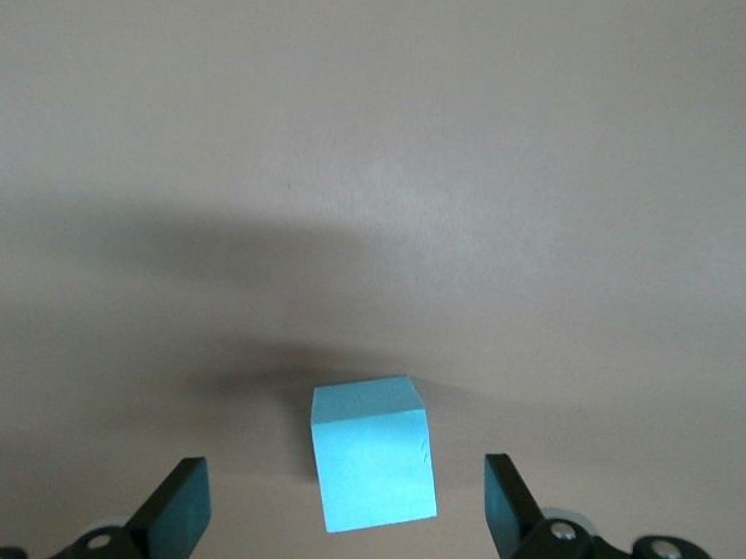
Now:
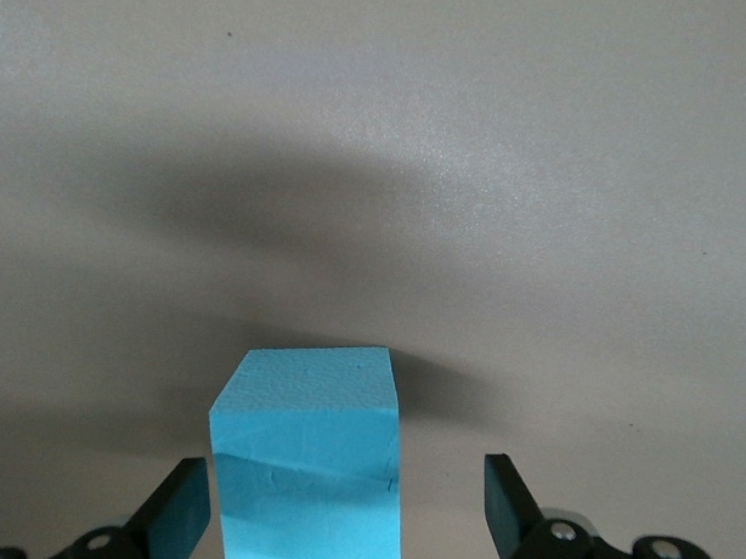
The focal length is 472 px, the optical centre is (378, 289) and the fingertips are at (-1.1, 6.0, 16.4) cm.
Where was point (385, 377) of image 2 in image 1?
[412, 393]
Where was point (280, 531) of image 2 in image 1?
[357, 499]
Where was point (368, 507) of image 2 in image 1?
[411, 476]
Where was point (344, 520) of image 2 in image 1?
[397, 486]
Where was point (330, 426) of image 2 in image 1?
[381, 426]
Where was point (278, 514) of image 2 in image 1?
[355, 487]
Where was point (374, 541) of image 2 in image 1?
[418, 498]
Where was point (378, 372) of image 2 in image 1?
[406, 391]
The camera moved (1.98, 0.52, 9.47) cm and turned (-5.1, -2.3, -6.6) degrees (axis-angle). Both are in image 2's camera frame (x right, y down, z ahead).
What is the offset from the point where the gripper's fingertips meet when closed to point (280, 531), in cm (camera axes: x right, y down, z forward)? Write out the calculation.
Match in image 1: (357, 499)
Lens distortion: small
Without the rotation = (357, 499) rotated by (5.1, 2.3, 6.6) degrees = (356, 448)
Disparity in y = 448 - 531 = -83 px
Pixels from centre = 448 - 289 = 159 px
Depth = (focal length * move down - pixels from centre * move ahead) / disparity = (472 * 0.52 - 159 * 9.47) / (-83) = (245.44 - 1505.73) / (-83) = -1260.29 / (-83) = 15.2 cm
Right of the camera = (x - centre x) * depth / focal length = (280 - 378) * 15.2 / 472 = -3.2 cm
Down from the camera = (y - centre y) * depth / focal length = (531 - 289) * 15.2 / 472 = 7.8 cm
Offset = (right, down, depth) - fingertips = (-3.2, 7.8, 15.2) - (-1.1, 6.0, 16.4) = (-2.1, 1.8, -1.2) cm
Is that point where the fingertips would close? maybe
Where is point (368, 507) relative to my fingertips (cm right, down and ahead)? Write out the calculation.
Match in image 1: (411, 476)
Lens distortion: small
Without the rotation = (411, 476) rotated by (5.1, 2.3, 6.6) degrees = (410, 433)
Disparity in y = 433 - 507 = -74 px
Pixels from centre = 433 - 289 = 144 px
Depth = (focal length * move down - pixels from centre * move ahead) / disparity = (472 * 0.52 - 144 * 9.47) / (-74) = (245.44 - 1363.68) / (-74) = -1118.24 / (-74) = 15.1 cm
Right of the camera = (x - centre x) * depth / focal length = (368 - 378) * 15.1 / 472 = -0.3 cm
Down from the camera = (y - centre y) * depth / focal length = (507 - 289) * 15.1 / 472 = 7.0 cm
Offset = (right, down, depth) - fingertips = (-0.3, 7.0, 15.1) - (-1.1, 6.0, 16.4) = (0.8, 1.0, -1.3) cm
Is that point where the fingertips would close? yes
